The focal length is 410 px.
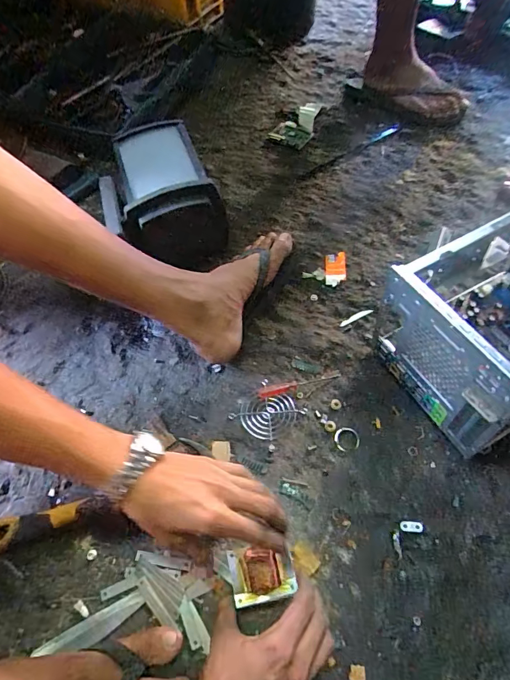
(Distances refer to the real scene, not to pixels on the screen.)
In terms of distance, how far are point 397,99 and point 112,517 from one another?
94.2cm

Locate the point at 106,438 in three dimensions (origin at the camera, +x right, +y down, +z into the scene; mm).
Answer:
(-132, 88, 366)

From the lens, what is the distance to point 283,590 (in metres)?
0.420

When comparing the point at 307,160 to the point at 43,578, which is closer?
the point at 43,578

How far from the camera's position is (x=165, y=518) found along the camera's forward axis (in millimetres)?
361

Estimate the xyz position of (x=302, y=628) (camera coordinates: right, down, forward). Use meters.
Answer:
(0.044, 0.267, 0.379)

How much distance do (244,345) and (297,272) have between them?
0.168 meters

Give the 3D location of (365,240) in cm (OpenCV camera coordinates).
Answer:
(19.3, -17.4, 72.0)

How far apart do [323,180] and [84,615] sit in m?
0.787

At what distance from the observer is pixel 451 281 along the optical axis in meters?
0.645

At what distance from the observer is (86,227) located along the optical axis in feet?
1.579

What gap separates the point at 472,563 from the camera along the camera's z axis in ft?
1.488

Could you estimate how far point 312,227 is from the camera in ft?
2.444

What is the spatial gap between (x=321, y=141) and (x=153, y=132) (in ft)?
1.241

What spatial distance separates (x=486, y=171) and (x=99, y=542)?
2.951ft

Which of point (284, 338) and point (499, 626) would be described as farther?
point (284, 338)

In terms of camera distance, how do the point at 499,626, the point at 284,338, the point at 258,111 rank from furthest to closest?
the point at 258,111 → the point at 284,338 → the point at 499,626

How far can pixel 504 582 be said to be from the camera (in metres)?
0.443

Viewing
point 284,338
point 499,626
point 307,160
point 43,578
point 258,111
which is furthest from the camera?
point 258,111

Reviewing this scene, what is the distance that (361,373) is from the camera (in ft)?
1.919

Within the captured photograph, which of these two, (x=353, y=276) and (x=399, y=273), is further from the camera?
(x=353, y=276)

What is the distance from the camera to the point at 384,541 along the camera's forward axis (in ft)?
1.550

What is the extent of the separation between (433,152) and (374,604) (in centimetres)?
79.3
